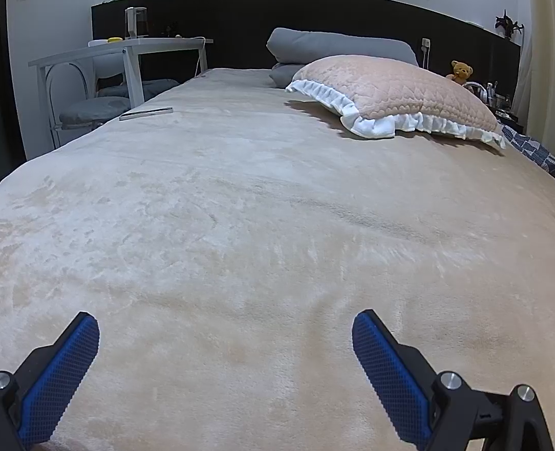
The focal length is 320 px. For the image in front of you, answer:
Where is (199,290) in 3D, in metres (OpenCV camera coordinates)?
(-0.067, 0.056, 0.264)

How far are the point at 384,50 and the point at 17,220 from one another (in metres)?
1.436

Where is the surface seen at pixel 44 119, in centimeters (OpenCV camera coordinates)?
(-107.3, -51.9, 112.6)

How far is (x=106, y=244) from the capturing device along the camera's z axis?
29.7 centimetres

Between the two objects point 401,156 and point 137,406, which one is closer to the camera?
point 137,406

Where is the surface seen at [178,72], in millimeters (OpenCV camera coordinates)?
(-622, -1027, 1843)

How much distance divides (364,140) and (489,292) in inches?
17.66

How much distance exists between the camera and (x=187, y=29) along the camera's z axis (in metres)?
1.702

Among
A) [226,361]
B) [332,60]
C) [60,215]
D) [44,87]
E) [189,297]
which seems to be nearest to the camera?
[226,361]

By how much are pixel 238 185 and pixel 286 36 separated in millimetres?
1106

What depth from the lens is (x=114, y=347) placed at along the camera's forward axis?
0.203 m

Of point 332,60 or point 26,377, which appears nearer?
point 26,377

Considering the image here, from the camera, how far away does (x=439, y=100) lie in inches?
28.29

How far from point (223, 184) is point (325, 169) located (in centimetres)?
16.7

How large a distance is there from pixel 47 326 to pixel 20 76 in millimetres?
1820

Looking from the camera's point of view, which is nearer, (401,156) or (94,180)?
(94,180)

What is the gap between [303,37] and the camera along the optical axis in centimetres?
119.6

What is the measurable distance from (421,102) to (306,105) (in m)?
0.377

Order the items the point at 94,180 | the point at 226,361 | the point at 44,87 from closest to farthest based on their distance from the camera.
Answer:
1. the point at 226,361
2. the point at 94,180
3. the point at 44,87

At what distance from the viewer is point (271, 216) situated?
0.366 metres

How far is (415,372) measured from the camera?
7.1cm

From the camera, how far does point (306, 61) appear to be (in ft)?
4.052

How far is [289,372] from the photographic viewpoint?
0.209m
